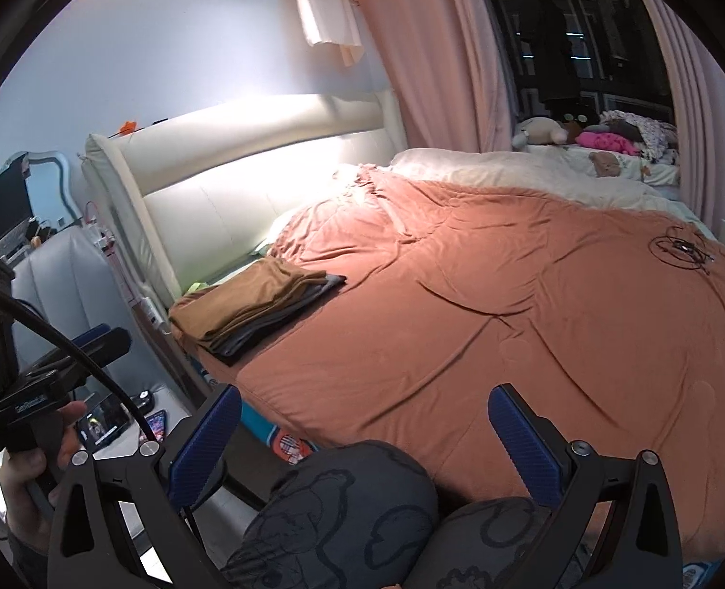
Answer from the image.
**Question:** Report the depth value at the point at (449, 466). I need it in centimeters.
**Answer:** 29.5

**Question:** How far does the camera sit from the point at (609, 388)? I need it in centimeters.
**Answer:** 30.9

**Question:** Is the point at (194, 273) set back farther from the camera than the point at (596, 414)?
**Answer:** yes

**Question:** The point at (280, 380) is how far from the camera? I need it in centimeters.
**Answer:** 50.2

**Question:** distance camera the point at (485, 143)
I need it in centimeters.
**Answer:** 152.1

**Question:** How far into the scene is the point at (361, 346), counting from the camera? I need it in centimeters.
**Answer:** 55.6

